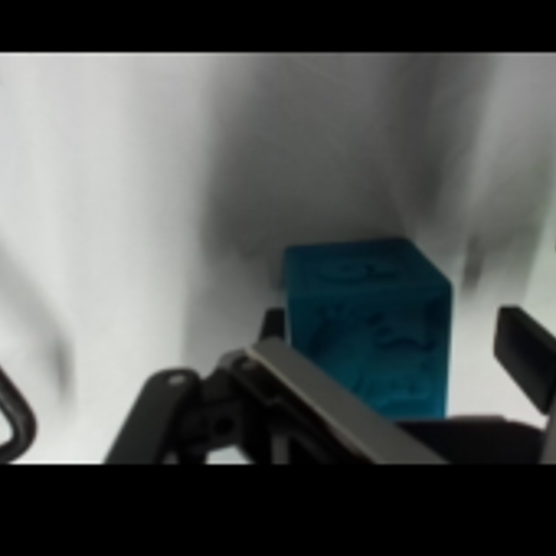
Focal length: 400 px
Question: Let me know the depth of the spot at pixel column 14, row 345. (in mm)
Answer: It's 190 millimeters away.

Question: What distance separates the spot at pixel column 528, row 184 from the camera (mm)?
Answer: About 159 millimeters from the camera.

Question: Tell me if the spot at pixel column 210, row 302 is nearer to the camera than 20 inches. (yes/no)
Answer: yes

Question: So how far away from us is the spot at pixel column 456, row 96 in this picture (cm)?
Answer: The depth is 14.9 centimeters.

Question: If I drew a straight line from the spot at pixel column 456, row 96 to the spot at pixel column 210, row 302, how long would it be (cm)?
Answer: About 13.4 centimeters.

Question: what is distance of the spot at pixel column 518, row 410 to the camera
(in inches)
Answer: 7.8 inches from the camera.

